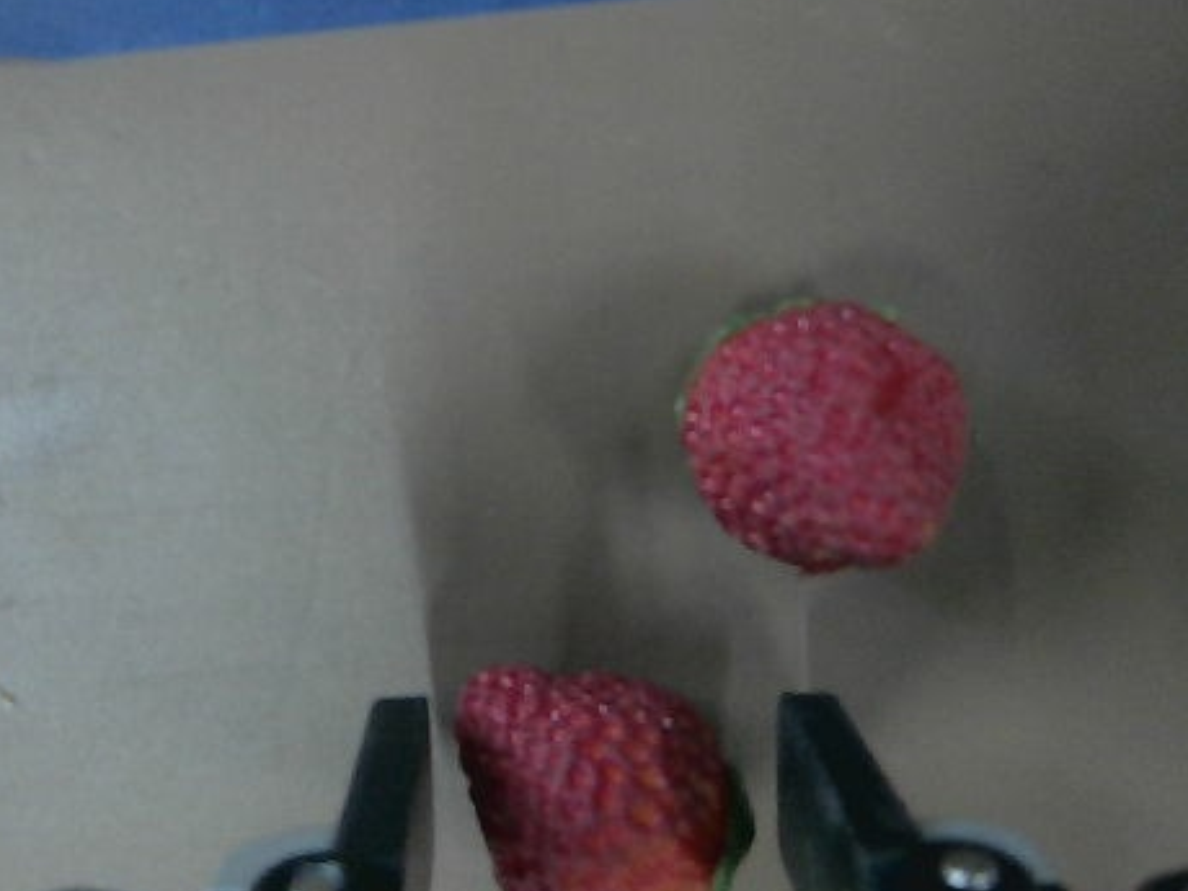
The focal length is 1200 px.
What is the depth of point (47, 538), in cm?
15.4
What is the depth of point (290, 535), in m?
0.15
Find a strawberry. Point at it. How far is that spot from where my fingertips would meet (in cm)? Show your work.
Where the fingertips would meet: pixel (603, 766), depth: about 16.0 cm
Strawberry: pixel (822, 414), depth: about 12.7 cm
Forward = object depth - fingertip depth = 12.7 - 16.0 = -3.3 cm
Right of the fingertips: about 2.1 cm
Down from the fingertips: about -4.9 cm
Straight-line distance = sqrt(forward^2 + right^2 + down^2) = sqrt((-3.3)^2 + 2.1^2 + (-4.9)^2) = 6.3 cm
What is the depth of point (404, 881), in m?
0.12
